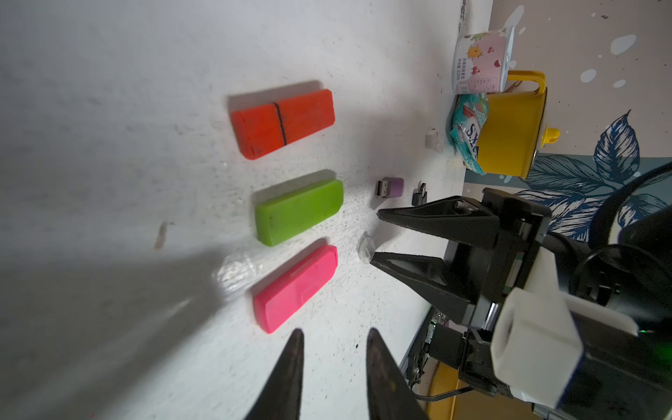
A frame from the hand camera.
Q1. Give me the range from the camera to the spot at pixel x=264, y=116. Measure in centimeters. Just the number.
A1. 8.8

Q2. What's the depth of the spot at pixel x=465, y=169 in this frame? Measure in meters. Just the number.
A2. 0.602

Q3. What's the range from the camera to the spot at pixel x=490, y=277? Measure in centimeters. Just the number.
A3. 15.9

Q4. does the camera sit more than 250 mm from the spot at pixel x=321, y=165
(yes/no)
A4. No.

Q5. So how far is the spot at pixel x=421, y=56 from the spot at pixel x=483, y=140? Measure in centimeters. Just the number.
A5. 34.4

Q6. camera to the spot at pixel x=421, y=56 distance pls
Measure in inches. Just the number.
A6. 9.1

